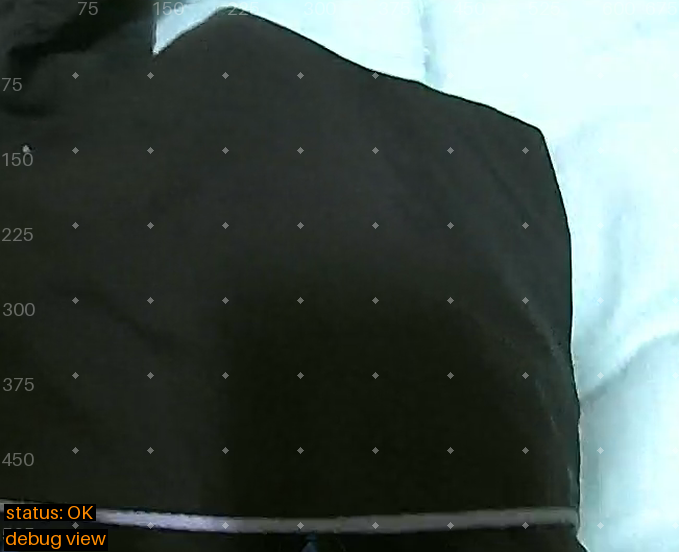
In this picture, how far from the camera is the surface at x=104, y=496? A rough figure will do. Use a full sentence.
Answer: From where the picture was taken, the surface at x=104, y=496 is about 14 cm away.
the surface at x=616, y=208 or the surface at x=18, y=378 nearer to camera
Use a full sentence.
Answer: The surface at x=616, y=208 and the surface at x=18, y=378 differ in depth, and the closer of them is the surface at x=18, y=378.
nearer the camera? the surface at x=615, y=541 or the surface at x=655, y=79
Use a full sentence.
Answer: Of the surface at x=655, y=79 and the surface at x=615, y=541, the one nearer the lens is the surface at x=615, y=541.
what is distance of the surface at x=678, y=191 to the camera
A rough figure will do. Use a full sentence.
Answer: The surface at x=678, y=191 has a depth from the camera of 22 cm.
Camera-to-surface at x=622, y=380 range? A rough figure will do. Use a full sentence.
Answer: The estimated depth of the surface at x=622, y=380 from the camera is 20 cm.
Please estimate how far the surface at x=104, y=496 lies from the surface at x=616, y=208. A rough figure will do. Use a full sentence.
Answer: The Euclidean distance from the surface at x=104, y=496 to the surface at x=616, y=208 measures 19 cm.
